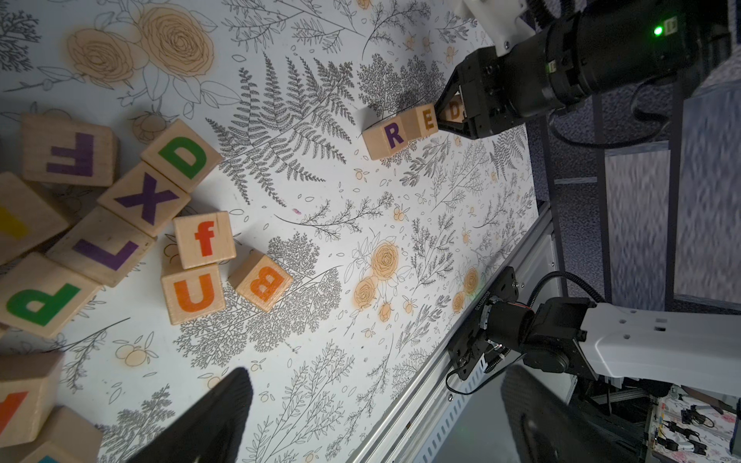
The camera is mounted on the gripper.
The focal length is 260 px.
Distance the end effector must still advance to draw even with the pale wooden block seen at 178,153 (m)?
approximately 0.092 metres

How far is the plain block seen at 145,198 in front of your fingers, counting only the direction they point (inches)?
approximately 2.9 inches

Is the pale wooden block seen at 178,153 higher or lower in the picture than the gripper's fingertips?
higher

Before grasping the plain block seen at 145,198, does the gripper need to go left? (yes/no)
yes

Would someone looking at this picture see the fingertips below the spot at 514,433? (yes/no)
no

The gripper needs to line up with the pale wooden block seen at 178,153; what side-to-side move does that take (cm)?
11.3 centimetres left

